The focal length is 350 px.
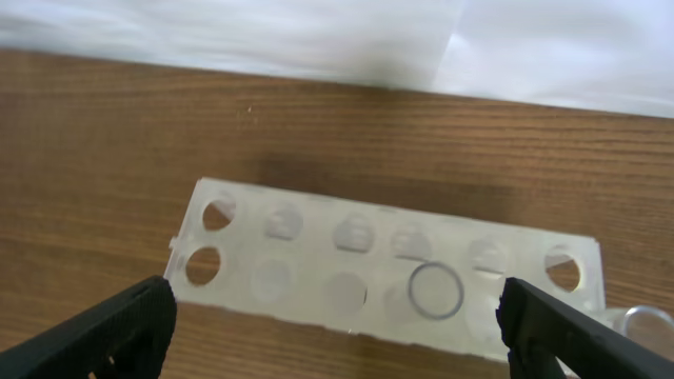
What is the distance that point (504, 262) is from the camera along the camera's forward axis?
0.480 feet

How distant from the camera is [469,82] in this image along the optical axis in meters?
0.271

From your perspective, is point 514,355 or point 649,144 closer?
point 514,355

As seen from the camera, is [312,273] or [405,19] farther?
[405,19]

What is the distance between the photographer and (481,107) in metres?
0.283

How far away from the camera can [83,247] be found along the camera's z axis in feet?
0.815

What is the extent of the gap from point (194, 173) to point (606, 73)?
0.312 metres

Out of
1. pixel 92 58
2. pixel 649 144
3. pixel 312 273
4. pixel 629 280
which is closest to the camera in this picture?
pixel 312 273

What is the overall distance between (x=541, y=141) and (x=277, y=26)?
22.0cm

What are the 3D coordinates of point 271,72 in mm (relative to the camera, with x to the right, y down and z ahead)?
(-55, -104, 297)

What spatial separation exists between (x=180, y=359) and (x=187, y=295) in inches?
4.05

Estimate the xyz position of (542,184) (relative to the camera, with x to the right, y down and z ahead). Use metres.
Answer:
(0.154, -0.006, 0.255)

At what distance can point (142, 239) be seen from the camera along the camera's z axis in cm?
24.9

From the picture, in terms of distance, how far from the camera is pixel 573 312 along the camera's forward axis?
76 millimetres

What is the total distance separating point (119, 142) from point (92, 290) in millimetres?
118

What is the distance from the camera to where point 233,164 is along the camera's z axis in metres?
0.270

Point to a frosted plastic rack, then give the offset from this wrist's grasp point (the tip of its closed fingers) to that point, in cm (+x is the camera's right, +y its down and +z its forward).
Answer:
(317, 258), offset (-0.8, -0.2, 5.2)

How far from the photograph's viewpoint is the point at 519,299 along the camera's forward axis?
0.088m
